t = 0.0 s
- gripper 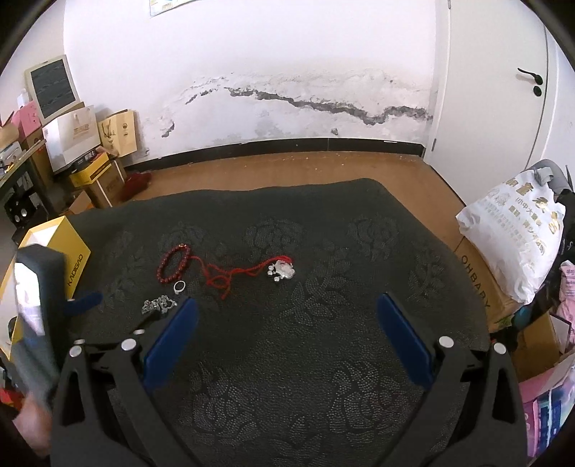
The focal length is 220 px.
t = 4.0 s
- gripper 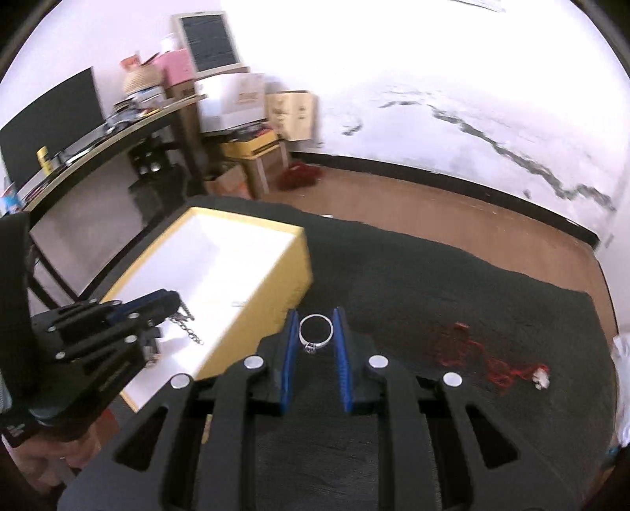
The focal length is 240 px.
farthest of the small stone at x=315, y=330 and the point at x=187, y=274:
The point at x=187, y=274
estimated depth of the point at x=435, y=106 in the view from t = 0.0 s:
1157 mm
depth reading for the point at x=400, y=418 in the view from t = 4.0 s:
52 mm
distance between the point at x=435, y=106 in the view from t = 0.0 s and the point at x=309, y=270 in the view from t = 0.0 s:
1699 mm
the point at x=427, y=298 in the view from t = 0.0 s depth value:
256 mm
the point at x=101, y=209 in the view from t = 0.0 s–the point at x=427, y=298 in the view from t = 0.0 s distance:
768 mm
